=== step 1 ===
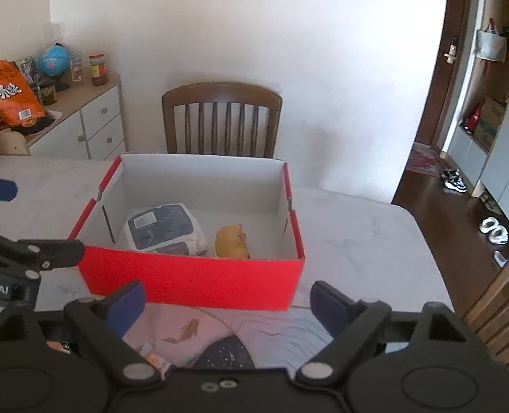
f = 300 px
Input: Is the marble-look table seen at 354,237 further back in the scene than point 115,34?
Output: No.
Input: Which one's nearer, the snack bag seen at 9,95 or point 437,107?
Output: snack bag seen at 9,95
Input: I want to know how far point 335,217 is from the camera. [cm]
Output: 55.9
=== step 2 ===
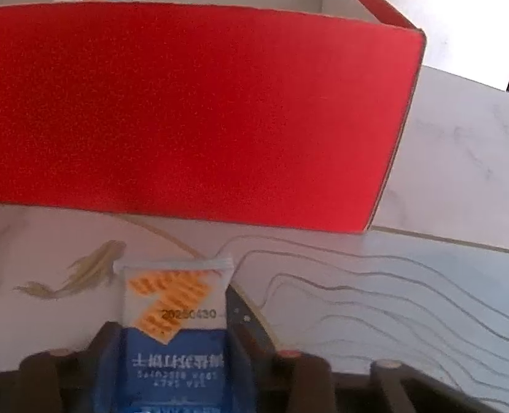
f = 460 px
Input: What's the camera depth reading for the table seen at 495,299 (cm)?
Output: 21.0
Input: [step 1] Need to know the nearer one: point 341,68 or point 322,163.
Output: point 341,68
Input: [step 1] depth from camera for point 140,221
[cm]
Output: 42.5
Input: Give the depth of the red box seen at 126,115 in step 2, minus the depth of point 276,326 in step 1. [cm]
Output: -19.0
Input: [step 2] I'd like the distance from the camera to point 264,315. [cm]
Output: 18.6
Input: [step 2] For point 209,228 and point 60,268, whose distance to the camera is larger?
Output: point 209,228
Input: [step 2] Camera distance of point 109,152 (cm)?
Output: 19.6
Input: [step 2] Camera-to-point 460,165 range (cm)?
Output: 30.5
